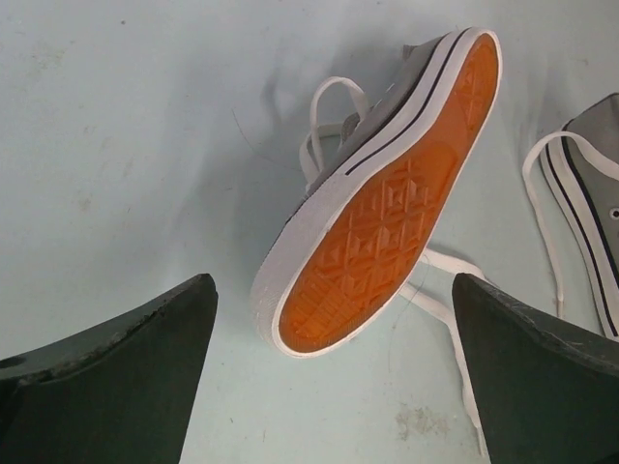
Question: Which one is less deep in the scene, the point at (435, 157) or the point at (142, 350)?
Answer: The point at (142, 350).

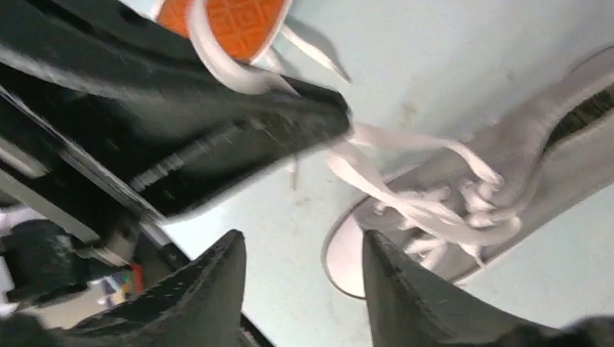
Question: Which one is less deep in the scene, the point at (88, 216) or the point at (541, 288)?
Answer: The point at (88, 216).

